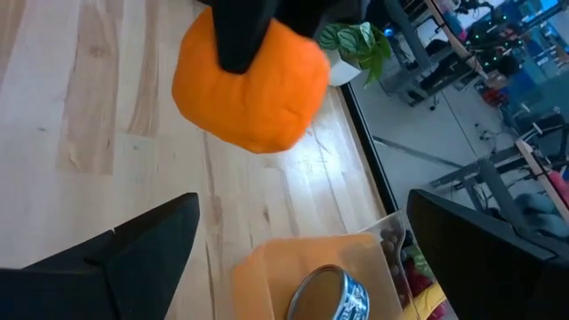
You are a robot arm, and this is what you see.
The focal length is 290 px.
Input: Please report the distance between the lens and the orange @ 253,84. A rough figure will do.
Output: Approximately 12 centimetres.
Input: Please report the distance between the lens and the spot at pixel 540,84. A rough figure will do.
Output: Approximately 414 centimetres.
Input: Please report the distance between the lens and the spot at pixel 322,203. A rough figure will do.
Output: Approximately 44 centimetres.
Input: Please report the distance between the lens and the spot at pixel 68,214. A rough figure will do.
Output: Approximately 23 centimetres.
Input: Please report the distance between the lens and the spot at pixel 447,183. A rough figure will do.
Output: Approximately 297 centimetres.
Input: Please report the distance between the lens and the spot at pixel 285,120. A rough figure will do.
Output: Approximately 13 centimetres.
